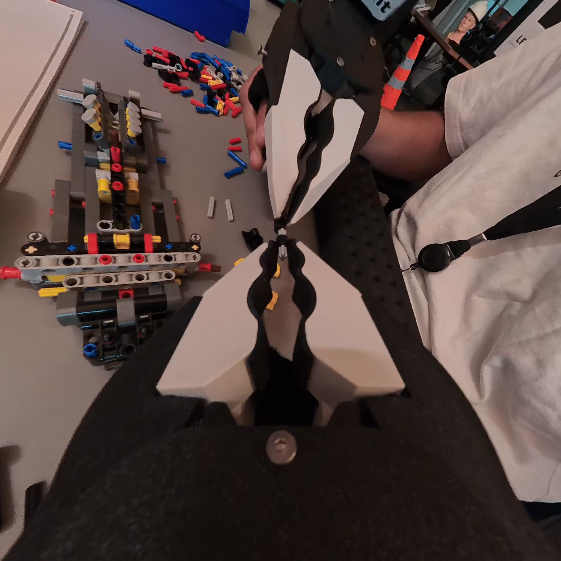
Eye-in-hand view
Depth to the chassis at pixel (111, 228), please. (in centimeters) I'd say 15.1 cm.
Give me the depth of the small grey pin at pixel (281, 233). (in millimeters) Maybe 150 mm.
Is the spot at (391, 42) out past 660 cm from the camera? No.
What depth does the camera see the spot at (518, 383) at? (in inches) Somewhere near 8.2 in.
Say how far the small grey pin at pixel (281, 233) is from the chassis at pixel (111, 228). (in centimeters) Looks like 10.3 cm.
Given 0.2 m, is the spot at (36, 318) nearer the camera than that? Yes.
